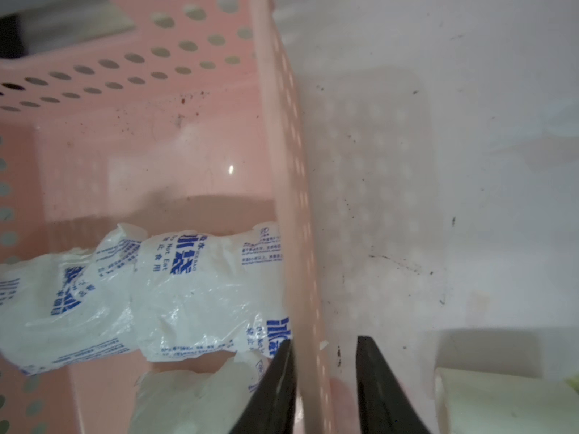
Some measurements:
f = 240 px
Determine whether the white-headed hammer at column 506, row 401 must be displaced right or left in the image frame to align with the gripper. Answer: left
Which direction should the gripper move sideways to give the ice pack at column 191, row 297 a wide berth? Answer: right
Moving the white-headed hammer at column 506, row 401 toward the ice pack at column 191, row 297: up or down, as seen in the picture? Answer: up
